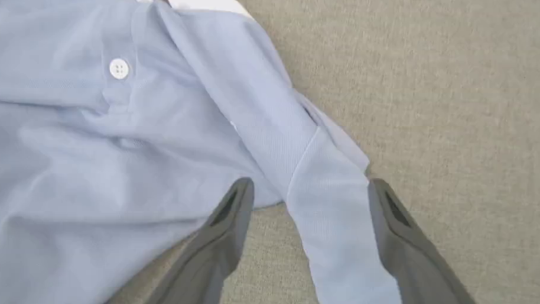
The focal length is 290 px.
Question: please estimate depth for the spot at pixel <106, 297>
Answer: Approx. 19.4 cm

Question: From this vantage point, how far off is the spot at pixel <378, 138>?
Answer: Approx. 20.0 cm

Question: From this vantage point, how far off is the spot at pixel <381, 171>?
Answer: Approx. 19.4 cm

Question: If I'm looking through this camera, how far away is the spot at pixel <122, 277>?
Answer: Approx. 19.8 cm

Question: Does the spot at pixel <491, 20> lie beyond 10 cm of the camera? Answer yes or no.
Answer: Yes

